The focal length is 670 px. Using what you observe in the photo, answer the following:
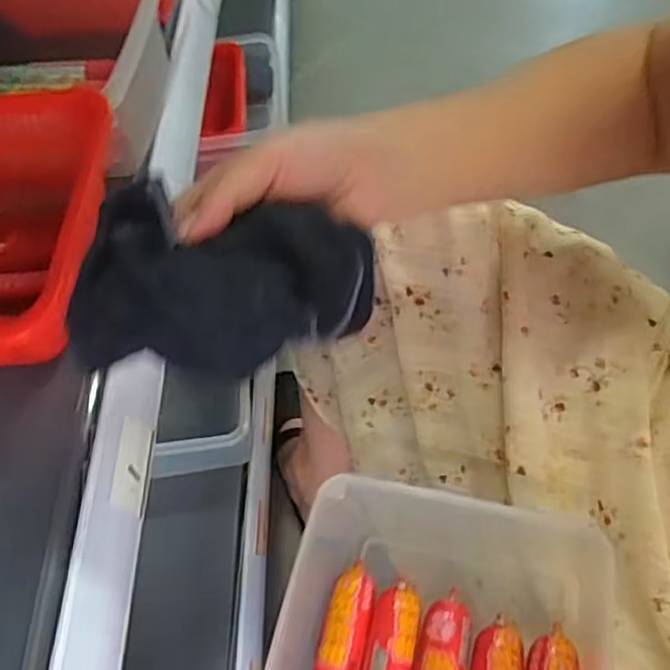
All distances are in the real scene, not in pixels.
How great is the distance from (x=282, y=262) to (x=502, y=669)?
0.848ft

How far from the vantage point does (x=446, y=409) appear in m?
0.548

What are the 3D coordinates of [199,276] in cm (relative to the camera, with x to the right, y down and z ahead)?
(-6.0, -2.6, 29.7)

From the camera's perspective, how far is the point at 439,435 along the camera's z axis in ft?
1.807

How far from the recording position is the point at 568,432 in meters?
0.496

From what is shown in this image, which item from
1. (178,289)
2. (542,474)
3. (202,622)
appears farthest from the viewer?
(202,622)

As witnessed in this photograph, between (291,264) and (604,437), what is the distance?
27.2cm

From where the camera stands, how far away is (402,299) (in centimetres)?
52.8

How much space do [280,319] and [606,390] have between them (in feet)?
0.925

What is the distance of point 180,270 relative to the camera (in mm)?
298

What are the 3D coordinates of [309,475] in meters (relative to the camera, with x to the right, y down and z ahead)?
(-0.030, 0.163, 0.785)

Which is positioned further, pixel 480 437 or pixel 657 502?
pixel 480 437

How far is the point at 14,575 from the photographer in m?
0.384

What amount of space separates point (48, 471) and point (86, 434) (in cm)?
3.1

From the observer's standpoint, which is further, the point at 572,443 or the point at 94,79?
the point at 94,79

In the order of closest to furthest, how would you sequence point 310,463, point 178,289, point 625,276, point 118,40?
point 178,289 < point 625,276 < point 118,40 < point 310,463

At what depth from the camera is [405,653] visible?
0.391 m

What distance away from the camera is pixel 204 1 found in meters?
0.688

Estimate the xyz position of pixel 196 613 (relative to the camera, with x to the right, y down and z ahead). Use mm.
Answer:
(-136, 274, 661)

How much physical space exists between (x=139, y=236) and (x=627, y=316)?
1.191 ft

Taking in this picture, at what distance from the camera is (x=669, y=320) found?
0.519 m

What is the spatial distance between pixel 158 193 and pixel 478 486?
36.0cm

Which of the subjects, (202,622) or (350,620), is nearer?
(350,620)
